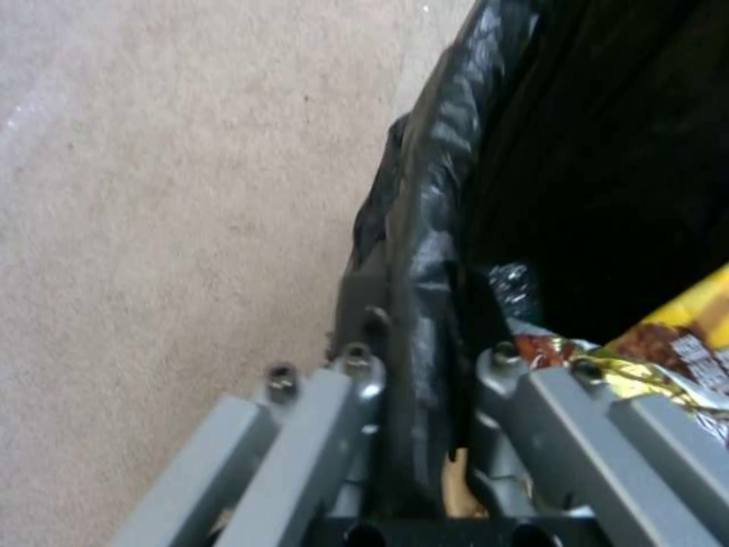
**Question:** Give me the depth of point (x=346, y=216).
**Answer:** Estimated at 381 mm.

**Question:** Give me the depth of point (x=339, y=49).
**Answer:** Estimated at 436 mm.

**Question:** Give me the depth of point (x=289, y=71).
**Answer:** Estimated at 424 mm.

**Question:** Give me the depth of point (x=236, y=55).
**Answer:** Estimated at 428 mm.

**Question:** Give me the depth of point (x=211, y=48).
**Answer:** Estimated at 430 mm.

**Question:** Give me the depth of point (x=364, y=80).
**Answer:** Estimated at 424 mm.

